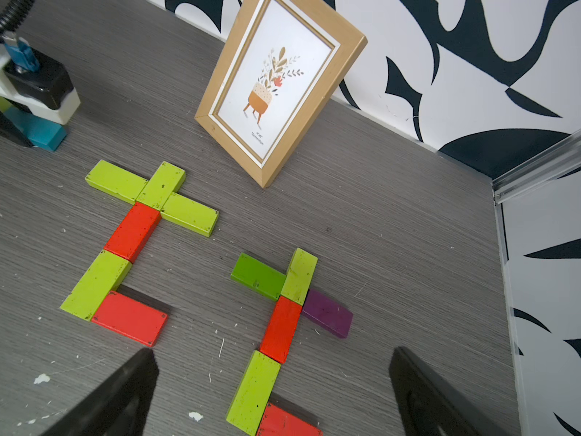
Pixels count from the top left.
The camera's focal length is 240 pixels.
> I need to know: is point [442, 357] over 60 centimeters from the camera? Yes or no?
No
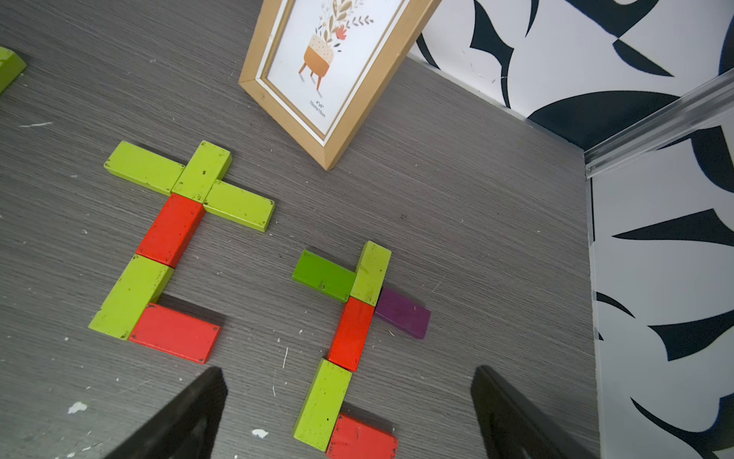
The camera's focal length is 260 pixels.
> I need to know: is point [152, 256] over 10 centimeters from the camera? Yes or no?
Yes
